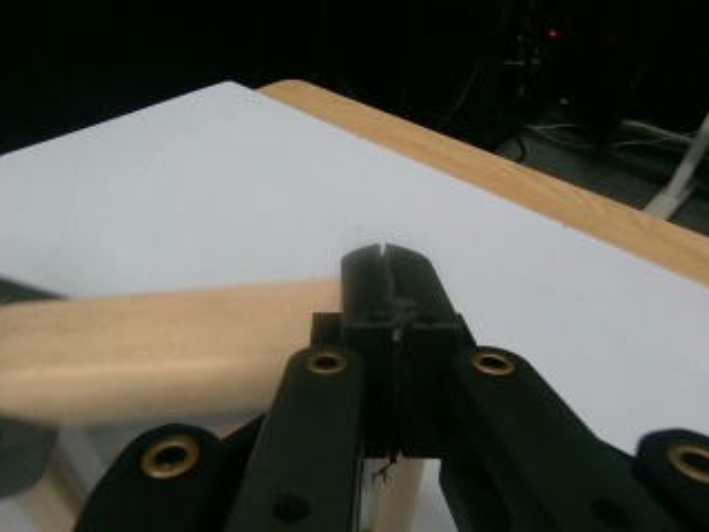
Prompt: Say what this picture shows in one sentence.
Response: A black robotic gripper with its jaws together is seen close up beside a pale wooden bar, above a white surface.

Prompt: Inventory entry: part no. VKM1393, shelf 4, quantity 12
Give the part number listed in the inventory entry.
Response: VKM1393

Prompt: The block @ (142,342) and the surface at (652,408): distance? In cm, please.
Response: Roughly 24.7 cm in a straight line.

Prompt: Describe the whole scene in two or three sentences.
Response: A black gripper with brass-coloured rings at its joints reaches in from the bottom of the view, with its jaws together. A pale wooden piece extends to the left of the jaws, over a white surface with a wood-coloured edge beyond it. The background is dark, with some cables and a small red light at the upper right.

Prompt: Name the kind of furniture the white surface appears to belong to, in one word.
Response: Table

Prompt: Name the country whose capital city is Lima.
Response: Lima is the capital of Peru.

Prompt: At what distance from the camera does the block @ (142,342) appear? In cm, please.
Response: I'd estimate 11.0 cm.

